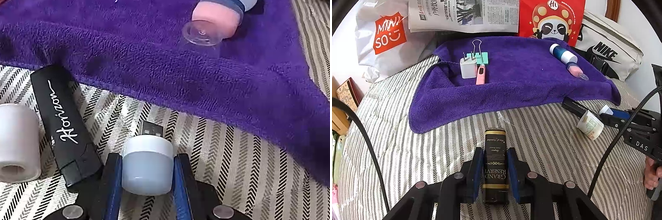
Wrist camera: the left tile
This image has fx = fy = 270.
(1) Measure the width of the USB night light near 146,163 from the image.
Solution: 0.023m
(2) What is the depth value of the USB night light near 146,163?
Solution: 0.109m
